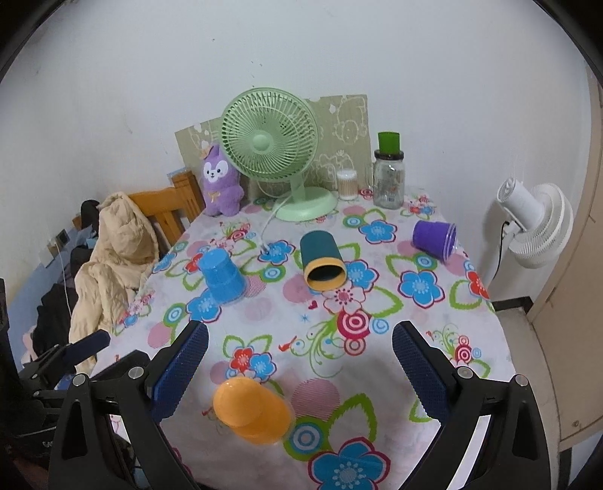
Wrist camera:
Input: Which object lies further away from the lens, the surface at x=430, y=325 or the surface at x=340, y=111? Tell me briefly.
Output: The surface at x=340, y=111, I'd say.
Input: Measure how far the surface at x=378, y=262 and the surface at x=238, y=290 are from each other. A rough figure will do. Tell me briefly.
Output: 251 millimeters
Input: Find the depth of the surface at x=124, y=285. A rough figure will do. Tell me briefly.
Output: It's about 594 millimeters away.
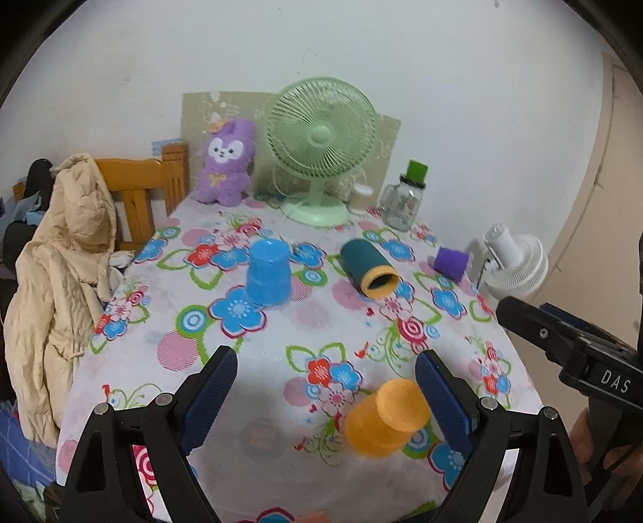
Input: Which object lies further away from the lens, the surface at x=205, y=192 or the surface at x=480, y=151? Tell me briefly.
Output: The surface at x=480, y=151, I'd say.
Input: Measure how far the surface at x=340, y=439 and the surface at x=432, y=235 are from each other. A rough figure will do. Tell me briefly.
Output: 618 millimeters
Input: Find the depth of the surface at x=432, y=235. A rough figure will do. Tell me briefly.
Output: It's about 669 millimeters away.
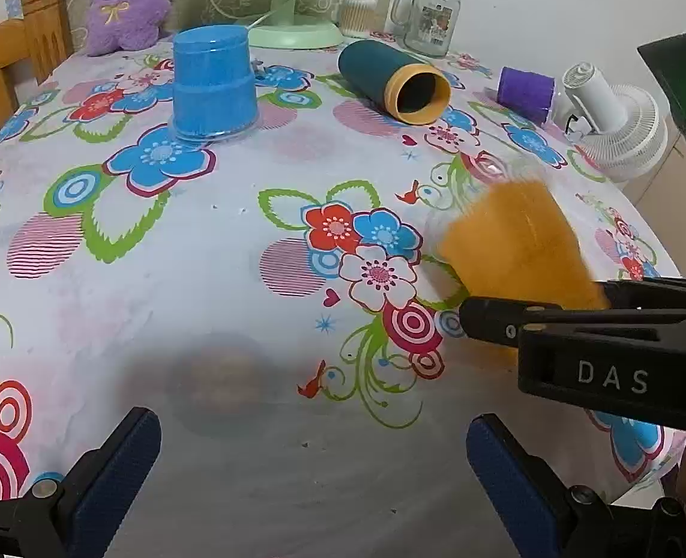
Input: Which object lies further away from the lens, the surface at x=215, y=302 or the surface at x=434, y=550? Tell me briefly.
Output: The surface at x=215, y=302, I'd say.
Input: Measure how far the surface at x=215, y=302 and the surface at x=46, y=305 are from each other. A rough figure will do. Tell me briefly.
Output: 94 millimeters
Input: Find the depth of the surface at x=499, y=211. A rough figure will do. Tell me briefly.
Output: It's about 146 millimeters away.
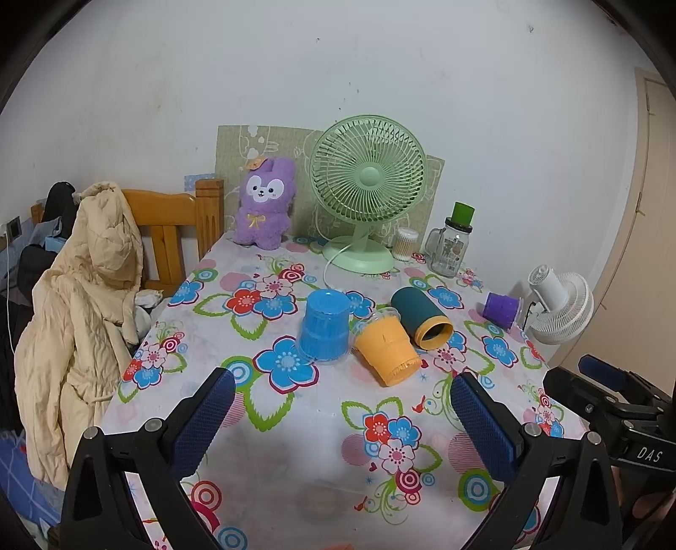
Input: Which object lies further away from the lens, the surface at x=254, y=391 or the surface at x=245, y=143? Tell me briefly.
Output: The surface at x=245, y=143, I'd say.
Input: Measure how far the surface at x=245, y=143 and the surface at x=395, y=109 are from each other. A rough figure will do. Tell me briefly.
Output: 384 millimeters
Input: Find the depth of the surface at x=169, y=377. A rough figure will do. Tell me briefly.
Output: It's about 261 millimeters away.
